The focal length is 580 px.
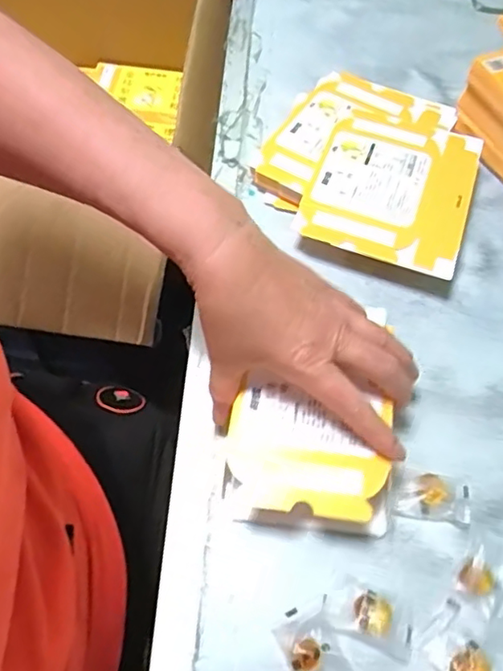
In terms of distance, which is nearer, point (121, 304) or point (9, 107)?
point (9, 107)

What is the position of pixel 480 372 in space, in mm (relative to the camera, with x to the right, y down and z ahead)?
(179, 29, 447)

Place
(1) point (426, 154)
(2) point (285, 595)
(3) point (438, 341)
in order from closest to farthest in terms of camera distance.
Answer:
1. (2) point (285, 595)
2. (3) point (438, 341)
3. (1) point (426, 154)

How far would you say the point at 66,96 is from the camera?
1.064 feet

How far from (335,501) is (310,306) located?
4.67 inches

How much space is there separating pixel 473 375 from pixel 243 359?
0.650 feet

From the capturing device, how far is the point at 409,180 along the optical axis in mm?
504

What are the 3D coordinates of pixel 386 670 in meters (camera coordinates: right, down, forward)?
(0.080, 0.197, 0.349)

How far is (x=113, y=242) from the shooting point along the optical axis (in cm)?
51.0

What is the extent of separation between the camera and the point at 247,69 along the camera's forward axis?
628 mm

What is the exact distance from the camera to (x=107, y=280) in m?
0.519

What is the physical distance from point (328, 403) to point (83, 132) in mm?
212

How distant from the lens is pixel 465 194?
49.9cm

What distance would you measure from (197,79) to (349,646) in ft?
1.857

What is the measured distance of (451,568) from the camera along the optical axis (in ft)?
1.231

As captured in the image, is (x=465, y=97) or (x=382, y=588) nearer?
(x=382, y=588)

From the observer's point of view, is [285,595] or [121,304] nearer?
[285,595]

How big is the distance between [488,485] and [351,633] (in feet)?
0.456

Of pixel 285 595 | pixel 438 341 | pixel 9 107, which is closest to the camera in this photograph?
pixel 9 107

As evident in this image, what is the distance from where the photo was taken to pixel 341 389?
0.351 metres

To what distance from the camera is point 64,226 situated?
0.511 metres

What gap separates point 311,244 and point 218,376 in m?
0.163

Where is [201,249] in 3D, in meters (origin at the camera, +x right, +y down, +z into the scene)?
(-0.028, -0.049, 0.329)
